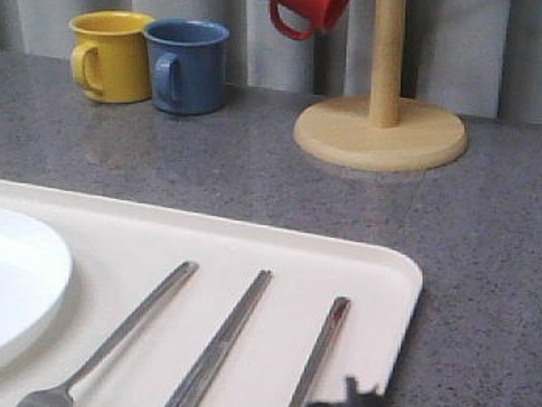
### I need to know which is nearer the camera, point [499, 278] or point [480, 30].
Point [499, 278] is closer.

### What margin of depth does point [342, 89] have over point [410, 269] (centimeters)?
Depth difference is 31 cm.

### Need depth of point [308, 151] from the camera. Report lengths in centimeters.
63 cm.

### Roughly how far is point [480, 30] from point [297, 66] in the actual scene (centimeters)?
Just about 18 cm.

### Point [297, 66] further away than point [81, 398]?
Yep

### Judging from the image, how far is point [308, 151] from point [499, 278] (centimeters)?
That's roughly 22 cm.

